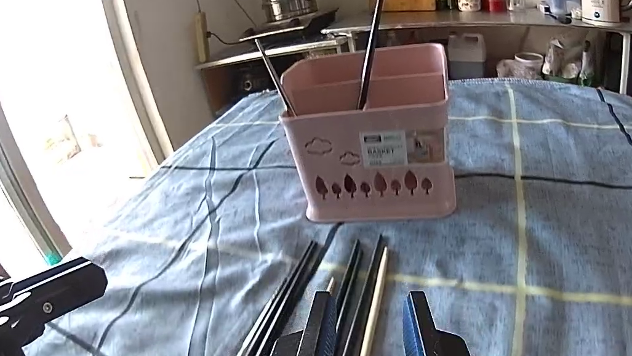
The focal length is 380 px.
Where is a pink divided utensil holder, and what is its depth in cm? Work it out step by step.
Pixel: (373, 164)
Opposite edges: (288, 140), (446, 129)
Apparent span = √((446 − 288)² + (140 − 129)²) = 158 px
Real span ≈ 13.7 cm
Distance from the camera = focal length × real span ÷ apparent span = 380 × 13.7 ÷ 158 = 32.9 cm
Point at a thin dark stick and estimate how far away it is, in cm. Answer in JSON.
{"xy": [363, 89], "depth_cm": 33.0}
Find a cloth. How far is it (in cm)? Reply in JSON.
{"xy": [582, 263], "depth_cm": 26.1}
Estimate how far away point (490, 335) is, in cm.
23.3
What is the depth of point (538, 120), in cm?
47.5
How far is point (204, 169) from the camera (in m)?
0.517
